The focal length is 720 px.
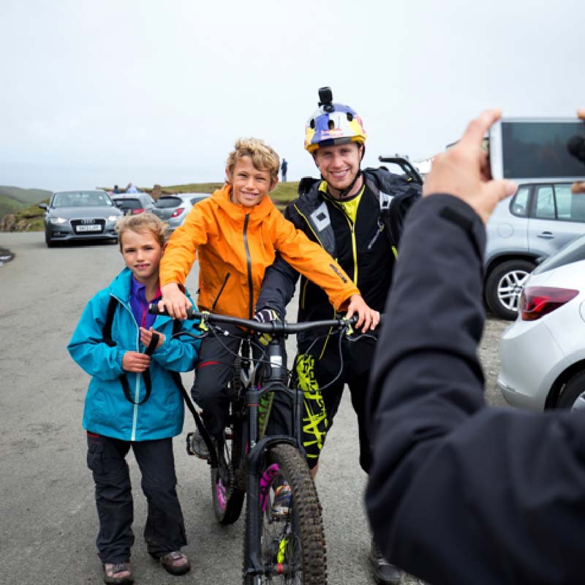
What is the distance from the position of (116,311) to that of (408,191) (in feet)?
5.32

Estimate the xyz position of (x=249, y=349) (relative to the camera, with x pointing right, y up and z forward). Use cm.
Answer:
(-23, -30, 379)

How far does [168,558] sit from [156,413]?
787 millimetres

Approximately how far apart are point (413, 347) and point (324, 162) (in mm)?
3019

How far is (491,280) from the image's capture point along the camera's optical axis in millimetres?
10406

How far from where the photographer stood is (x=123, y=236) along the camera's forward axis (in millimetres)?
3744

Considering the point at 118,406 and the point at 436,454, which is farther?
the point at 118,406

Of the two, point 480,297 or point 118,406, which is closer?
point 480,297

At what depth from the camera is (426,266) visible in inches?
34.5

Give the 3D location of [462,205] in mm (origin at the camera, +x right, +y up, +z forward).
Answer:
(216, 111, 911)

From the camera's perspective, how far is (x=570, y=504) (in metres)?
0.69

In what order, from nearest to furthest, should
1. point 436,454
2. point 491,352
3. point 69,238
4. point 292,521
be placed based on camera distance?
point 436,454 → point 292,521 → point 491,352 → point 69,238

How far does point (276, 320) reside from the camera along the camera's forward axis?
3.21 metres

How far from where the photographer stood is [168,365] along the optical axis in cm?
369

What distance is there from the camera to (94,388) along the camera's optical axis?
372cm

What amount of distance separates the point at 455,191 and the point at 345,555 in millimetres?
3418

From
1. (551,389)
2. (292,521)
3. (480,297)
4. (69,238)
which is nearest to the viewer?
(480,297)

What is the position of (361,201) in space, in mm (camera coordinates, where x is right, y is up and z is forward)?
(367, 483, 3803)

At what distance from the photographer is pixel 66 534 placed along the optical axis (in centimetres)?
420

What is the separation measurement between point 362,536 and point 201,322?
1.78m

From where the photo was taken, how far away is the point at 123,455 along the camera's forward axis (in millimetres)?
3809

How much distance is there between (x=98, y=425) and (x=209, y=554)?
99 centimetres

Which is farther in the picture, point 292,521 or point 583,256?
point 583,256
